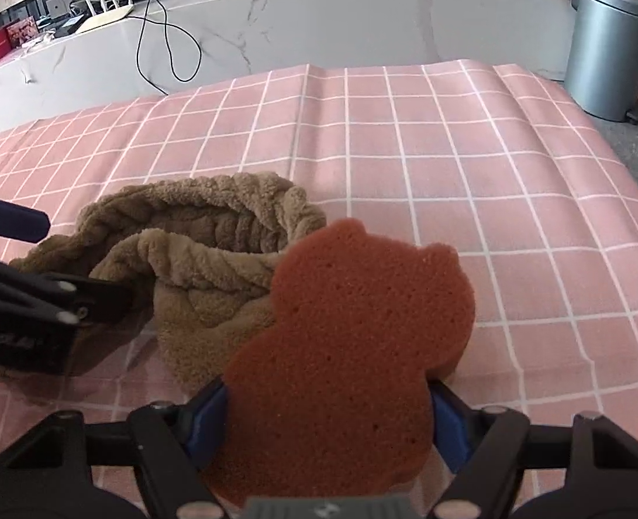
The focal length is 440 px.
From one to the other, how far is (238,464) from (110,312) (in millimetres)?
105

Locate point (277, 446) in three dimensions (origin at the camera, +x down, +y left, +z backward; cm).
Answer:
(5.0, 1.1, -11.0)

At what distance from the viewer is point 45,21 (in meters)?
1.276

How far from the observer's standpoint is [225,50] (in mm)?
1194

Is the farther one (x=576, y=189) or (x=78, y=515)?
(x=576, y=189)

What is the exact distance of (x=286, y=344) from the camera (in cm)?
12.5

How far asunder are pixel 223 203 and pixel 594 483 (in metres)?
0.199

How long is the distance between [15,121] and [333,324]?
177.2cm

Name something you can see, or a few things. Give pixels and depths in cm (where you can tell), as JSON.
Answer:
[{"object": "rust-red animal-shaped sponge", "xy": [354, 334], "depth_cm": 12.6}, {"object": "low marble counter", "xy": [337, 19], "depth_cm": 111.4}, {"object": "brown plush headband", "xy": [208, 253]}, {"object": "grey bin", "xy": [611, 48], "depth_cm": 87.6}, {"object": "pink checked tablecloth", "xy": [454, 153], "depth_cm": 28.9}]

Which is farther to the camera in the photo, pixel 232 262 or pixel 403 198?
pixel 403 198

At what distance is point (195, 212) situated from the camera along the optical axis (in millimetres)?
223

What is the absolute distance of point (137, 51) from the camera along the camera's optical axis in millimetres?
1179

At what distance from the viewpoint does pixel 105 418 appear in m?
0.183

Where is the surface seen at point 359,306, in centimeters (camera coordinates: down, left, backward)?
(1.4, -1.2, -13.1)

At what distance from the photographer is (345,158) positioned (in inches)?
11.56

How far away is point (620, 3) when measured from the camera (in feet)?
2.538

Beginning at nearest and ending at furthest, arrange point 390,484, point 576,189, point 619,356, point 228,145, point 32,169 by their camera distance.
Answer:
point 390,484, point 619,356, point 576,189, point 228,145, point 32,169

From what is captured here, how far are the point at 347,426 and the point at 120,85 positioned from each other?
1.470 m
